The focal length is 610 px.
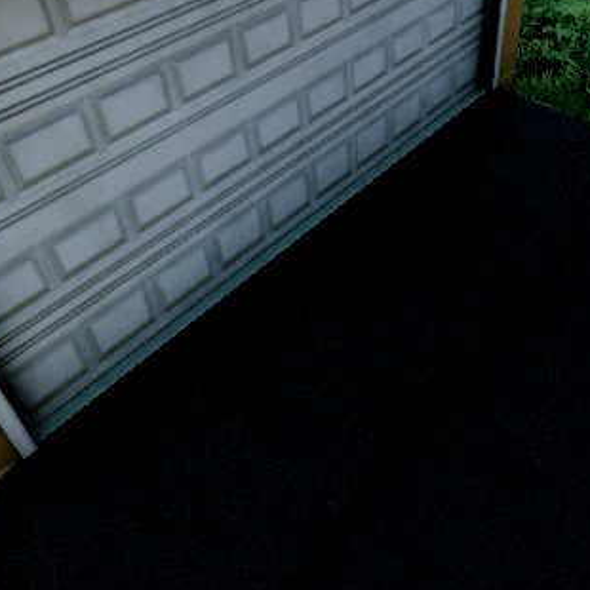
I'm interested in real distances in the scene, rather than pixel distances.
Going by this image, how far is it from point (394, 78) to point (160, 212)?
235cm

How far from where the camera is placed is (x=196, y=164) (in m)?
3.60

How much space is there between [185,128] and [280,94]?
2.57ft

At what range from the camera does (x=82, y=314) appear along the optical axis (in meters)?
3.51

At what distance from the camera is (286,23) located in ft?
11.8

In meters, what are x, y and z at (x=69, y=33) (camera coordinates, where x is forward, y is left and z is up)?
(2.63, 1.05, 1.21)

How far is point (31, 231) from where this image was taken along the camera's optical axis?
3.00m

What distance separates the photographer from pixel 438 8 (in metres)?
4.74

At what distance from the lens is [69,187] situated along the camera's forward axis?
9.95 ft

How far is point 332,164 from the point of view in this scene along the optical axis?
464cm

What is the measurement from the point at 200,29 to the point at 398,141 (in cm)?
252

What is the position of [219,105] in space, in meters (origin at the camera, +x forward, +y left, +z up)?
(3.51, 0.46, 1.15)

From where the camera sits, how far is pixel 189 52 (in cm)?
316

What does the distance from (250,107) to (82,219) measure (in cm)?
126

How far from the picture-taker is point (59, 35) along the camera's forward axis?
102 inches

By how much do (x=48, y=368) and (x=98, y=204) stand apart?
0.99m

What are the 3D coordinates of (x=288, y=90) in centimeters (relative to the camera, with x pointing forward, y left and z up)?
(388, 5, 138)
